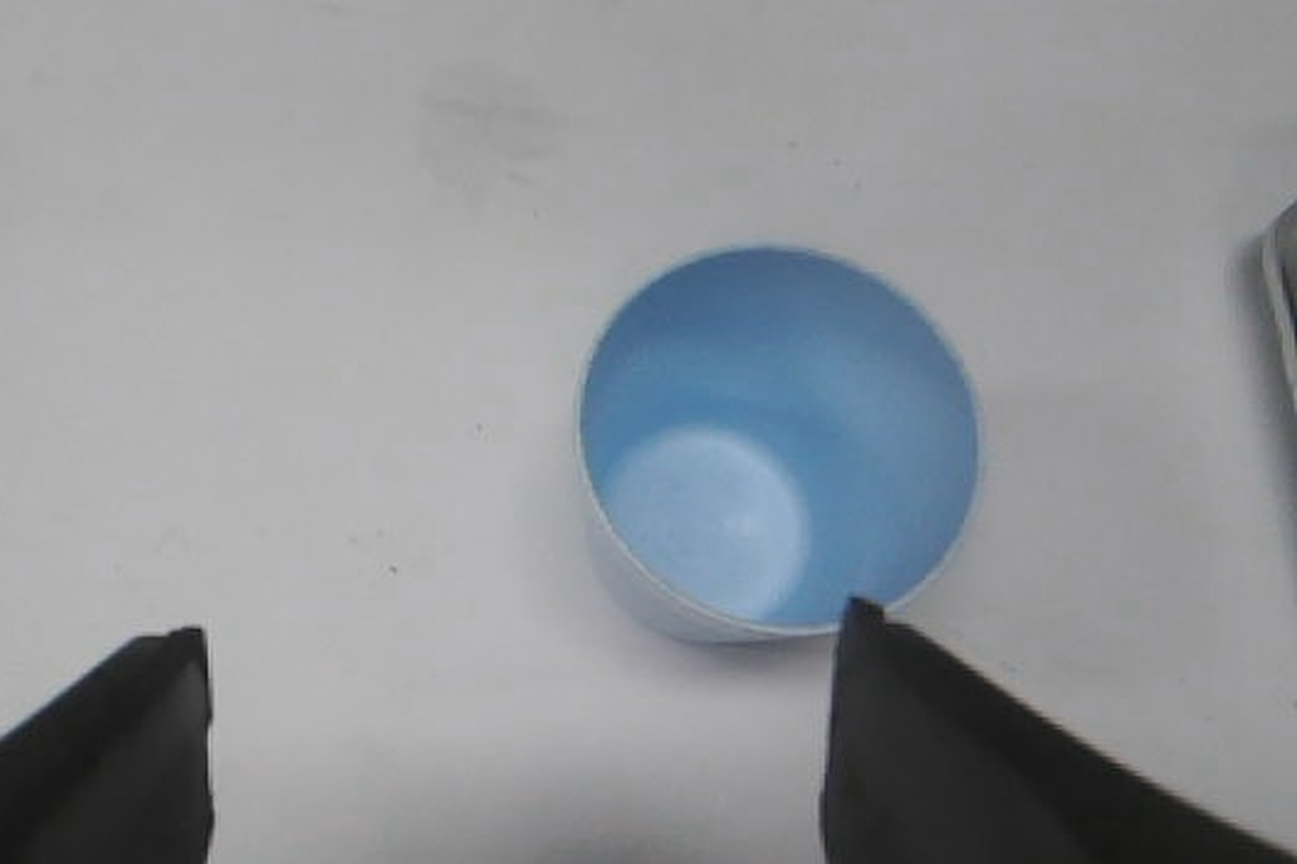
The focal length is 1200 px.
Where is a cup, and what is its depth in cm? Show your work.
Pixel: (784, 427)
Edge pixels: (578, 444), (980, 444)
Size in the image = 980 - 578 = 402 px
Physical size: about 8.9 cm
Distance from the camera = focal length * physical size / size in the image = 1200 * 8.9 / 402 = 26.6 cm
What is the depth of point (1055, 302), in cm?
31.1
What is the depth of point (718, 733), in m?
0.27
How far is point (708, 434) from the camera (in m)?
0.30
